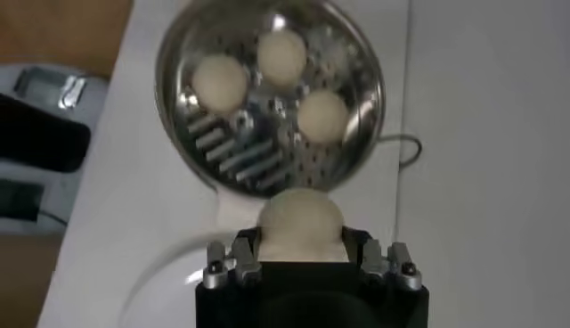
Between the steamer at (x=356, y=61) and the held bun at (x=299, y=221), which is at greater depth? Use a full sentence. In this photo, of the steamer at (x=356, y=61) and the held bun at (x=299, y=221), the more distant one is the steamer.
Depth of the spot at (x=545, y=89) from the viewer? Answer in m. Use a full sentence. The distance between the lens and the spot at (x=545, y=89) is 0.736 m.
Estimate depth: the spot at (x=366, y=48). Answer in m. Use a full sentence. The depth of the spot at (x=366, y=48) is 0.400 m.
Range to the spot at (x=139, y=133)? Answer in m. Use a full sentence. In camera coordinates, the spot at (x=139, y=133) has a depth of 0.528 m.
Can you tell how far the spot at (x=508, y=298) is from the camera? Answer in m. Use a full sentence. In camera coordinates, the spot at (x=508, y=298) has a depth of 0.604 m.
